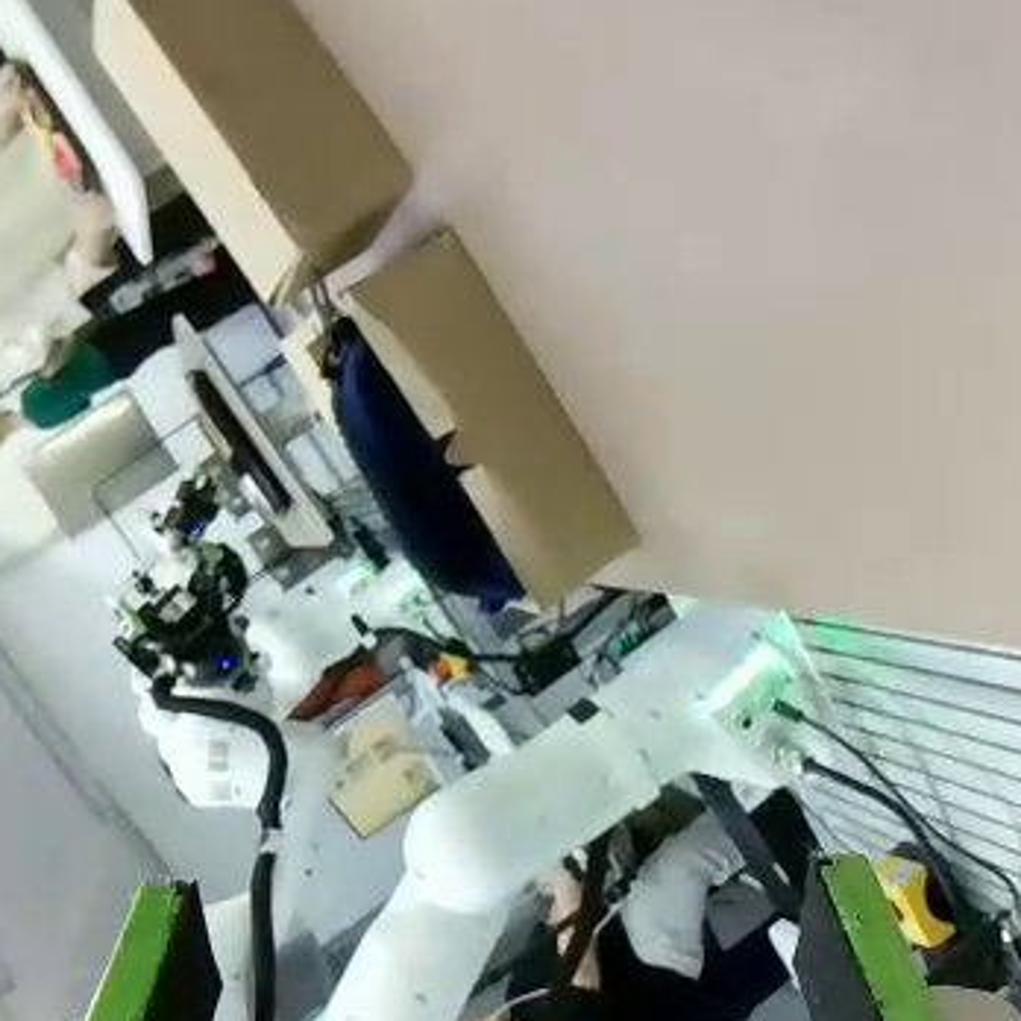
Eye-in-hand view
Q1. Length of the box (mm)?
A1. 232 millimeters.

Q2. How far is the navy case seen at x=397, y=476 from the box seen at x=517, y=415 (mm)?
A2. 88 millimeters.

Q3. Could you tell me the width of the box (mm)?
A3. 74 millimeters.

Q4. Let me know the depth of the navy case. [mm]
A4. 686 millimeters.

